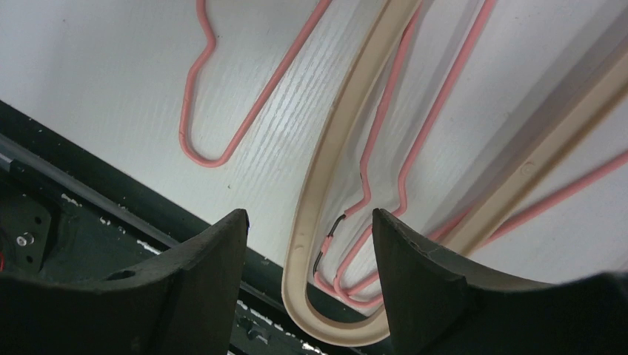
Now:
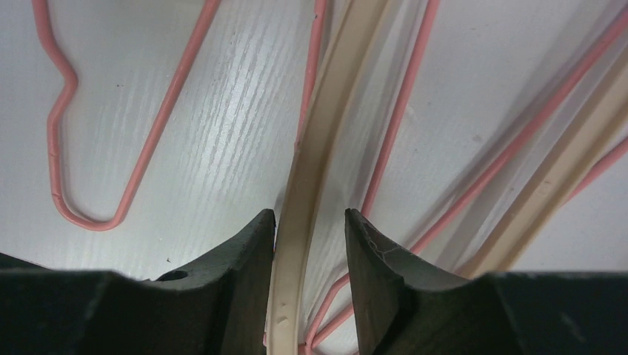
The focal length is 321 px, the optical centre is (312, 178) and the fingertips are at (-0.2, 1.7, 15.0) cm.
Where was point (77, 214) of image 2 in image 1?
[193, 152]
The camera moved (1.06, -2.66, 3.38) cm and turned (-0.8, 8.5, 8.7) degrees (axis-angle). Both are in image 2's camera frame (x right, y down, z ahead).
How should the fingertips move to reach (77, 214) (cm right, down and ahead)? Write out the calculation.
In image 1: (193, 152)
Lens distortion: small
Corrected for the turn = (193, 152) rotated by (0.8, -8.5, -8.7) degrees = (132, 169)
Shift in x = 132 - 77 = 55 px
Pixels from centre = 132 - 312 = -180 px
Depth = (focal length * move right - pixels from centre * move ahead) / shift = (321 * 1.06 - (-180) * 3.38) / 55 = (340.26 - (-608.4)) / 55 = 948.66 / 55 = 17.2 cm
Right of the camera = (x - centre x) * depth / focal length = (77 - 312) * 17.2 / 321 = -12.6 cm
Down from the camera = (y - centre y) * depth / focal length = (214 - 178) * 17.2 / 321 = 1.9 cm
Offset = (right, down, depth) - fingertips = (-12.6, 1.9, 17.2) - (-0.2, 1.7, 15.0) = (-12.4, 0.2, 2.2) cm
If I closed now, would that point be between the fingertips? no
